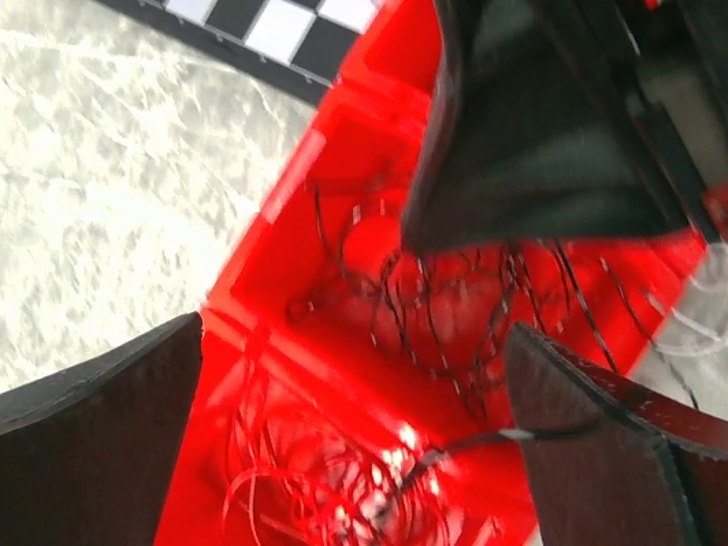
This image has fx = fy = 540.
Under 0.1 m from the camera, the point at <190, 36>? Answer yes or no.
no

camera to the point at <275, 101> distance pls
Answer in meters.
~0.345 m

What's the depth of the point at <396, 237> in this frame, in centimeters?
~30.5 cm

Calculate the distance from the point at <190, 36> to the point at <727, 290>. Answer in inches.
~13.6 in

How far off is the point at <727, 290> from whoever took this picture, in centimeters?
~25.8 cm

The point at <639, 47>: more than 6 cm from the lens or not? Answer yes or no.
yes

